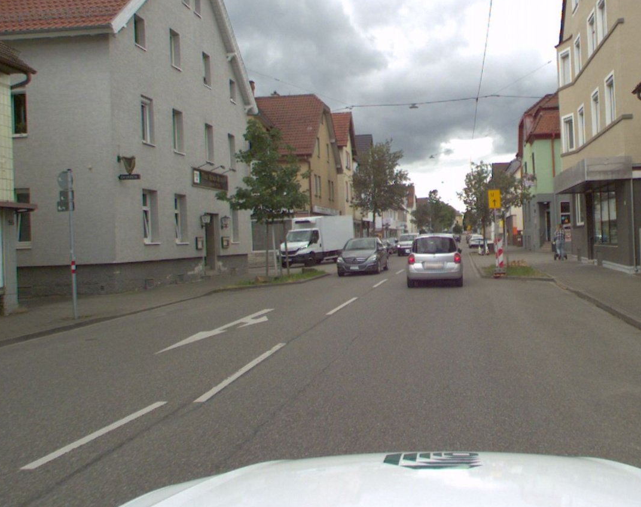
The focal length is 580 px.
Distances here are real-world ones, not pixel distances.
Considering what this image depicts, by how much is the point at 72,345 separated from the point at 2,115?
7620 mm

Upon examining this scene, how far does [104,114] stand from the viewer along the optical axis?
747 inches

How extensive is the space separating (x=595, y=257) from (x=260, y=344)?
1715 cm

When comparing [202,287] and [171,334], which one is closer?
[171,334]

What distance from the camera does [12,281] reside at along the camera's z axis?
50.4 ft

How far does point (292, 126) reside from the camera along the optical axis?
43316 millimetres

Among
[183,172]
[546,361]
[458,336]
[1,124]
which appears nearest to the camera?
[546,361]

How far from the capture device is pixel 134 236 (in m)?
20.1

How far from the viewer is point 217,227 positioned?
26352mm

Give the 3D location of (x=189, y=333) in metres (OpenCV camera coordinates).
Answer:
(-2.07, 1.30, 10.34)

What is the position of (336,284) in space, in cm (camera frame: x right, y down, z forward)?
(68, 97, 1917)

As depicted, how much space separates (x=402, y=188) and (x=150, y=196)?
89.9 feet

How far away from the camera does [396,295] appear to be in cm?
1449

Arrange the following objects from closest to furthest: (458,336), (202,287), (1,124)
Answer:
1. (458,336)
2. (1,124)
3. (202,287)

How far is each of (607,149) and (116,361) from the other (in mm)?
17170

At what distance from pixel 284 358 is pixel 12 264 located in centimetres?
1053

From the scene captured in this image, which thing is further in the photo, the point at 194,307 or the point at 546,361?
the point at 194,307

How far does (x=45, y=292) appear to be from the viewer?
19.7 meters

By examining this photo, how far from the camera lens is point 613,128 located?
59.0ft

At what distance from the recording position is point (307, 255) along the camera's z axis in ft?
112

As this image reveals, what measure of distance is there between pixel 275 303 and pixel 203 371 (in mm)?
7326

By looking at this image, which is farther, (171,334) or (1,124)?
(1,124)

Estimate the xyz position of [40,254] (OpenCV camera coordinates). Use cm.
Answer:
(-824, -1, 1954)
